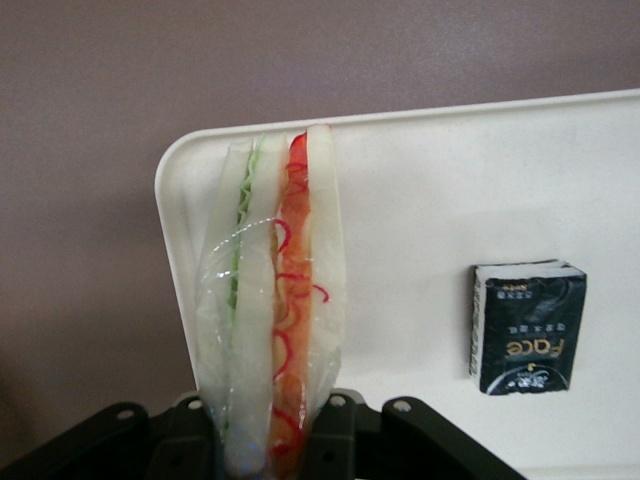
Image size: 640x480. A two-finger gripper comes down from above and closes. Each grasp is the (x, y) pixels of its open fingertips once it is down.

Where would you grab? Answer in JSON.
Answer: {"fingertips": [[442, 321], [588, 324]]}

